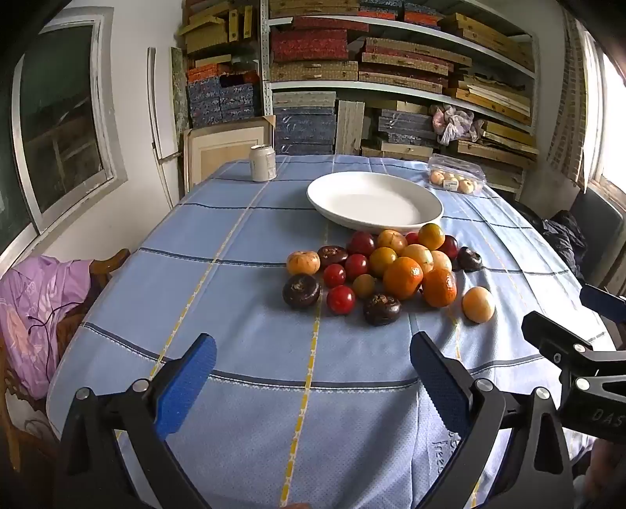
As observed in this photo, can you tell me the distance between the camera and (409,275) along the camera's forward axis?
240mm

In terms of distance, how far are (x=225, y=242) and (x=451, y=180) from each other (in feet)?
1.875

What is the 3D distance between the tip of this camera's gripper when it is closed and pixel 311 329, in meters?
0.114

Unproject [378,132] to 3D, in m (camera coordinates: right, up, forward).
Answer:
(0.410, 0.859, 1.335)

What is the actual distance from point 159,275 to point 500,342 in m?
0.451

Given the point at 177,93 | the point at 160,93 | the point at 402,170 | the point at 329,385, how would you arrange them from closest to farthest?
the point at 329,385, the point at 402,170, the point at 160,93, the point at 177,93

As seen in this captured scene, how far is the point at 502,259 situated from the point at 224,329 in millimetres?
442

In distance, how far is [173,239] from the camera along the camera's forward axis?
360 mm

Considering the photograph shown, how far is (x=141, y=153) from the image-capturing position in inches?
40.88

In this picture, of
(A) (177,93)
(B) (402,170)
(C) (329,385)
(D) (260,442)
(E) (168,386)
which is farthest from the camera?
(A) (177,93)

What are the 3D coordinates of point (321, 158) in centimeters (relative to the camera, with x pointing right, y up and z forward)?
(2.2, 34.9, 72.2)

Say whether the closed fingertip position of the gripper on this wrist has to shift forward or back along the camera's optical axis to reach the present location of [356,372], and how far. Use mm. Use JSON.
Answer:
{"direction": "forward", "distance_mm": 70}

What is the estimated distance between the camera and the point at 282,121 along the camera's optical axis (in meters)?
1.311

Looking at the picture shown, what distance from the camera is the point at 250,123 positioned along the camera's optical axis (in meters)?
1.267

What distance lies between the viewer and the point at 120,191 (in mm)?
953

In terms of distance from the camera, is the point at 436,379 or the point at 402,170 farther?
the point at 402,170

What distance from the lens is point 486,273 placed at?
0.980 feet

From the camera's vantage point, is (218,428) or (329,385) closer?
(218,428)

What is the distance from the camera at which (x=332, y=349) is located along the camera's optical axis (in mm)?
222

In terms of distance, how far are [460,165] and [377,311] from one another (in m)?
0.575

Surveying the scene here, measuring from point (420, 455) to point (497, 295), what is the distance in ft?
0.799

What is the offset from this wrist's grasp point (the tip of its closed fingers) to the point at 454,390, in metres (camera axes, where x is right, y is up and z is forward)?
(0.050, -0.009, -0.064)

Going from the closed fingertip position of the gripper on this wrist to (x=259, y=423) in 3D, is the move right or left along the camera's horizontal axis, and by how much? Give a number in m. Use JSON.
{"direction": "left", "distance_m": 0.044}

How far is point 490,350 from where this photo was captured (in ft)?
0.657

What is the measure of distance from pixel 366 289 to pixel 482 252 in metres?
0.253

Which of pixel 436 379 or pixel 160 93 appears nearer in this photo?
pixel 436 379

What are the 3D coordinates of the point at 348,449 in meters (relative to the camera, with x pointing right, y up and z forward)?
(0.026, -0.140, 0.144)
